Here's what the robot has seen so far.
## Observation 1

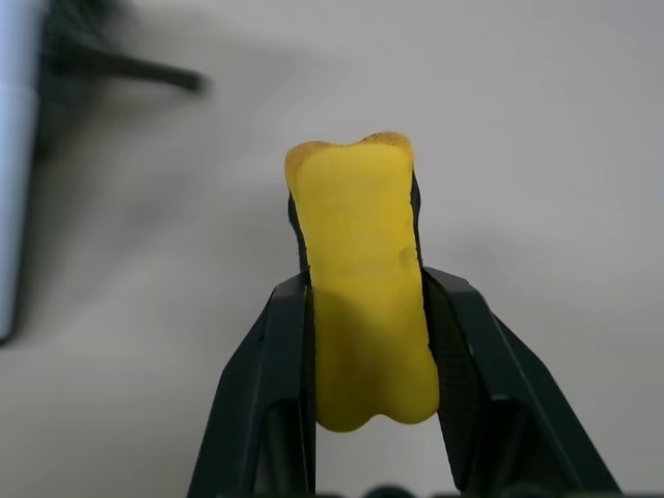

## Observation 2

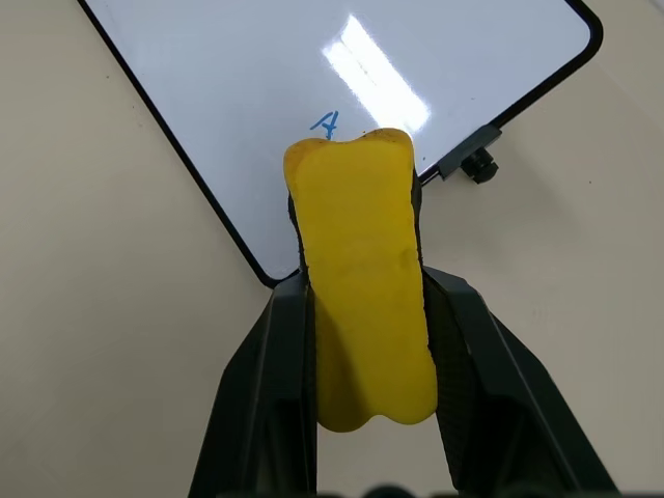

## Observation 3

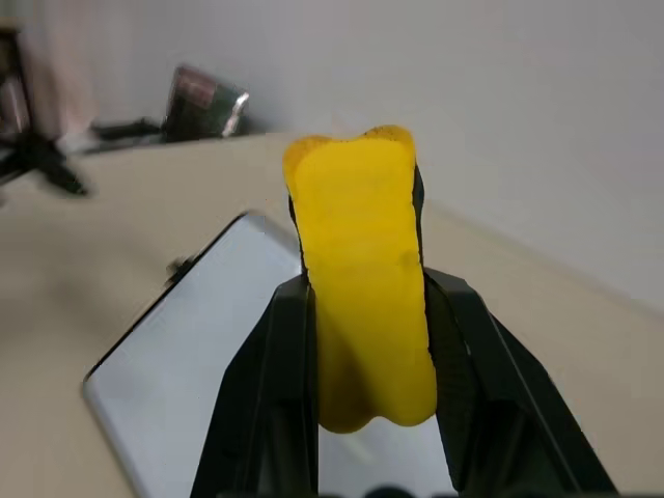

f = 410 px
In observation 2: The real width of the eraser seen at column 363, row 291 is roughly 2.3 centimeters.
